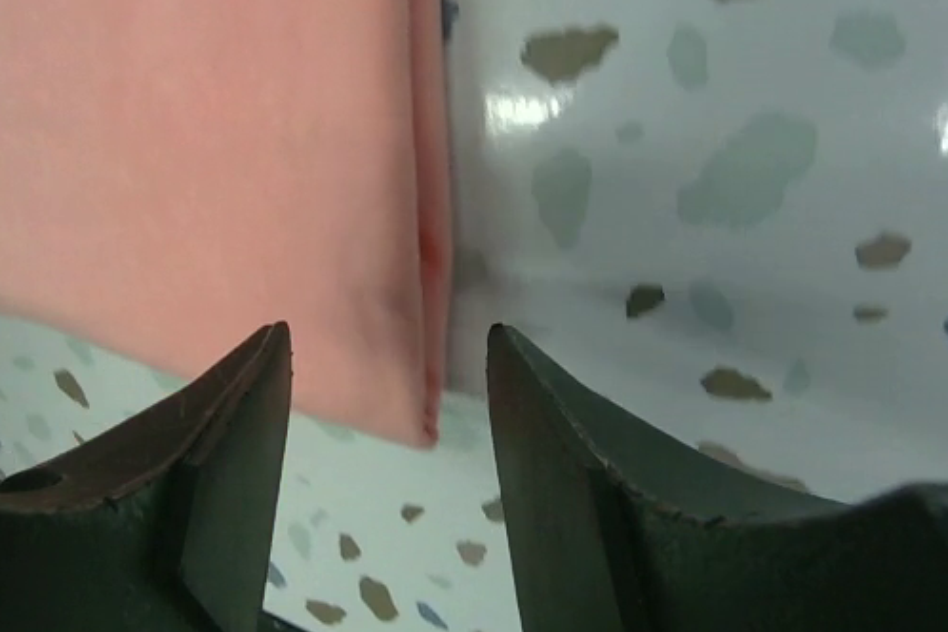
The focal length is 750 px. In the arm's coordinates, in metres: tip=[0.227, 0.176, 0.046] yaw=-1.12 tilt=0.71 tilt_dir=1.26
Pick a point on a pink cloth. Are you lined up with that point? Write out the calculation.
Pink cloth: at (126, 16)
Going straight down, the gripper lands at: (443, 295)
Gap right in the image ≈ -0.079 m
Gap up in the image ≈ 0.057 m
Image right, in the arm's axes = (cos(yaw), sin(yaw)) = (cos(-1.12), sin(-1.12)) = (0.436, -0.900)
Image up, in the arm's axes = (-sin(yaw), cos(yaw)) = (0.900, 0.436)
Move = gap right · image right + gap up · image up = -0.079 · (0.436, -0.900) + 0.057 · (0.900, 0.436) = (0.017, 0.096) m
Goal = tip + move = (0.227, 0.176) + (0.017, 0.096) = (0.244, 0.272) m
Length of the move = √(0.017² + 0.096²) = 0.097 m
Lined up (within 0.02 m)? 0.097 ≥ 0.02, so no
